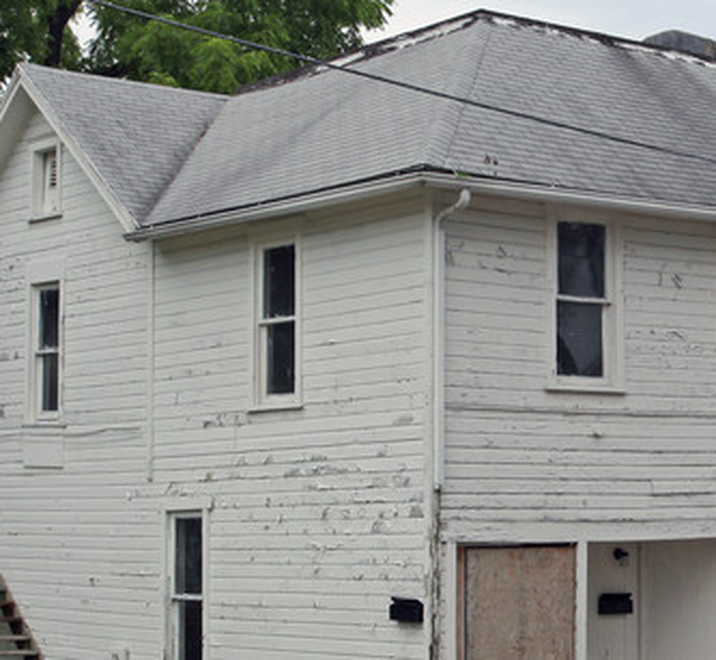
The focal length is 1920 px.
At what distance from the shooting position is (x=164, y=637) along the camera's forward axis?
20.9m

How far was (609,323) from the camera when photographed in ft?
62.1

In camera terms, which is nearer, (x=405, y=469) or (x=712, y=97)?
(x=405, y=469)

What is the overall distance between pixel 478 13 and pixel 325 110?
6.63 ft

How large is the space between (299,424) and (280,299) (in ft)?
4.63

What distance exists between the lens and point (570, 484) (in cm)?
1842

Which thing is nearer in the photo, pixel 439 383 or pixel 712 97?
pixel 439 383

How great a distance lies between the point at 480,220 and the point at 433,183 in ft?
2.74

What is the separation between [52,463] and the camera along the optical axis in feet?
75.3

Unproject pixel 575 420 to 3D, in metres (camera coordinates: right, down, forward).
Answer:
(2.10, 0.87, 18.51)

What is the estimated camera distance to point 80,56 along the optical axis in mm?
34464

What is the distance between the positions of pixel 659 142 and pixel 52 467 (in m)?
8.17

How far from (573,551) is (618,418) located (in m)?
1.44

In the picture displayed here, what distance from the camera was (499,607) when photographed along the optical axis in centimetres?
1774

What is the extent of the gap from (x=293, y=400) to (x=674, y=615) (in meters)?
4.71

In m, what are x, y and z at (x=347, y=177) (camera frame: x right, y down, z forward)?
(-0.10, -1.47, 18.67)

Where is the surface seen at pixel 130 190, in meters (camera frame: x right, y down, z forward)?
(-2.53, -1.56, 21.79)

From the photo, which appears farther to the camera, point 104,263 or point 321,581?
point 104,263

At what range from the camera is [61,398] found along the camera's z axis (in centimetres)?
2286

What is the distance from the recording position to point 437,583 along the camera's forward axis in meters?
17.4

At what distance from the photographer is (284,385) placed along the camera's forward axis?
1969 cm
